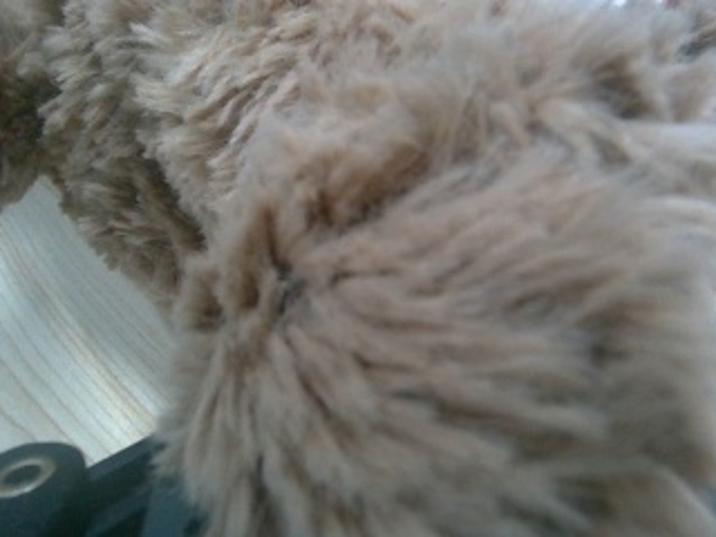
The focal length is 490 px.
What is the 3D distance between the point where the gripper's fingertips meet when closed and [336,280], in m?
0.054

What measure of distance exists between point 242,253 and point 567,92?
0.048m

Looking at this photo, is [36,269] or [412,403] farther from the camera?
[36,269]

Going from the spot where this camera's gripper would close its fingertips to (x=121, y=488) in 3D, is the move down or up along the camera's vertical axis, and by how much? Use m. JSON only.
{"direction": "down", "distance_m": 0.024}

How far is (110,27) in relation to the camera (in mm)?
95

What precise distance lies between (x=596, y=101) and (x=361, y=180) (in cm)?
3.3

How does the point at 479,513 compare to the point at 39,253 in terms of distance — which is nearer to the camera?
the point at 479,513

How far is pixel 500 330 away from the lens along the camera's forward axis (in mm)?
55

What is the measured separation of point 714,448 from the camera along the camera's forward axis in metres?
0.052

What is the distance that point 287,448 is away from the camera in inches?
2.18

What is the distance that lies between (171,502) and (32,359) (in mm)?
132

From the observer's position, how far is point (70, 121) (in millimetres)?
104

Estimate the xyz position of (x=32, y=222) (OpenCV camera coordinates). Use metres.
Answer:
(-0.144, -0.020, 0.219)

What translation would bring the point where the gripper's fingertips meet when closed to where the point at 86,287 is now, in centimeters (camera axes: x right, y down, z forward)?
(-11.4, 0.1, 7.2)

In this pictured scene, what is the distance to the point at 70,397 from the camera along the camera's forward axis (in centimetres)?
14.9

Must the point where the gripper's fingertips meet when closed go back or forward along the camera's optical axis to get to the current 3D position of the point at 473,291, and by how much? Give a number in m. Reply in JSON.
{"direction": "back", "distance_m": 0.056}

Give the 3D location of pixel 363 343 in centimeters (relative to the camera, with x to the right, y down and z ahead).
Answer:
(0.1, 0.9, 5.6)

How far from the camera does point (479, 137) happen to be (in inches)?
2.47

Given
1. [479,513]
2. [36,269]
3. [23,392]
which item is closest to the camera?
[479,513]

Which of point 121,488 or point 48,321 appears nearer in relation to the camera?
point 121,488

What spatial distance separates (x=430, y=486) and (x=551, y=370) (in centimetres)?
1.8

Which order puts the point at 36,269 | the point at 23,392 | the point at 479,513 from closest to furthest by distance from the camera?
1. the point at 479,513
2. the point at 23,392
3. the point at 36,269

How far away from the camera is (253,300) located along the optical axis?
0.063 meters

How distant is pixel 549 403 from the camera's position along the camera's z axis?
0.172 feet

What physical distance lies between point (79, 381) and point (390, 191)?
0.442 feet

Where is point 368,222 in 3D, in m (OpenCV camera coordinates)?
(0.001, -0.006, 0.062)

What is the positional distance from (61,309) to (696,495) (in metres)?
0.190
